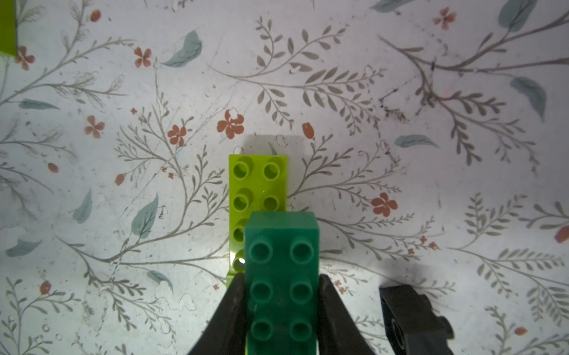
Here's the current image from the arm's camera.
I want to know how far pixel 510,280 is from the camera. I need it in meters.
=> ~0.121 meters
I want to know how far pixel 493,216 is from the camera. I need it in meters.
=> ~0.118 meters
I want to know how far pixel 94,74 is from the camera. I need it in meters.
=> ~0.130 meters
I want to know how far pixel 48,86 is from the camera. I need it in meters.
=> ~0.133 meters
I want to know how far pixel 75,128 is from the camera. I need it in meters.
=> ~0.134 meters
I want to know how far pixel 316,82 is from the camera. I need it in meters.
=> ~0.119 meters
